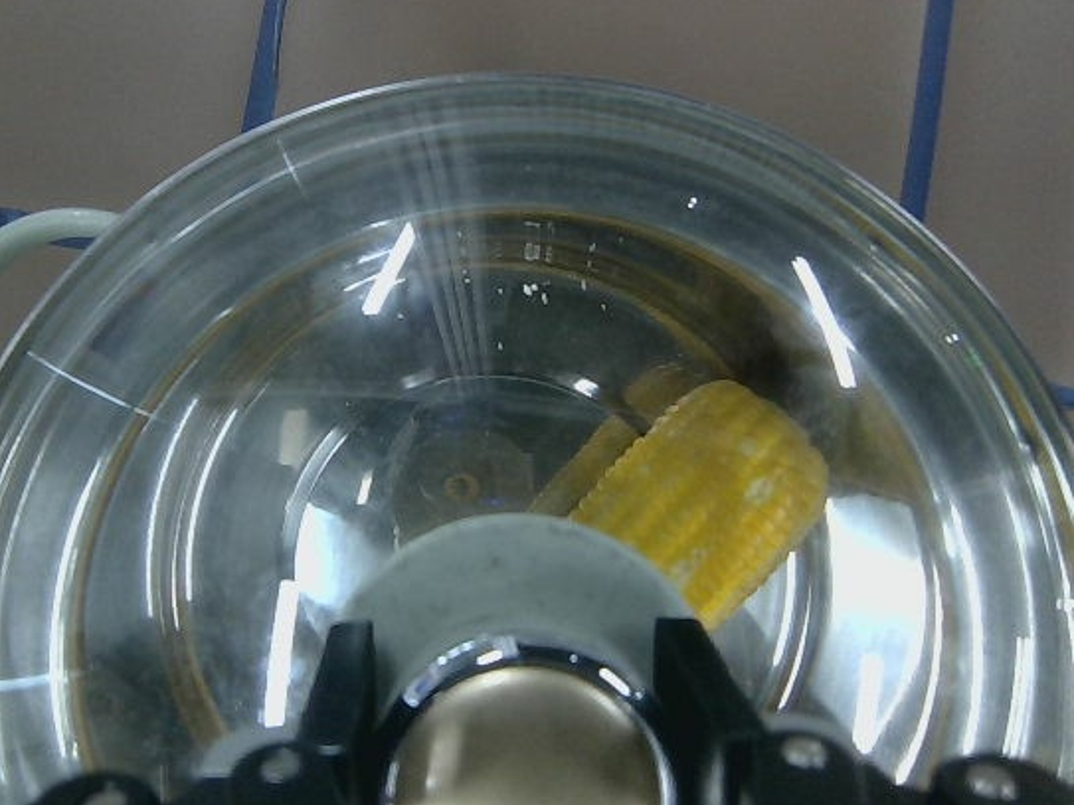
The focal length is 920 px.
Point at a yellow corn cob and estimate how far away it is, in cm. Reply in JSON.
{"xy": [711, 487], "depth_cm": 24.0}
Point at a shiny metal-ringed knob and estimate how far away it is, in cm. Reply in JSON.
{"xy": [521, 766], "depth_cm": 13.0}
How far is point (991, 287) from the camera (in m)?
0.338
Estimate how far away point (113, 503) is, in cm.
21.3
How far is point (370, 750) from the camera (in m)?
0.134
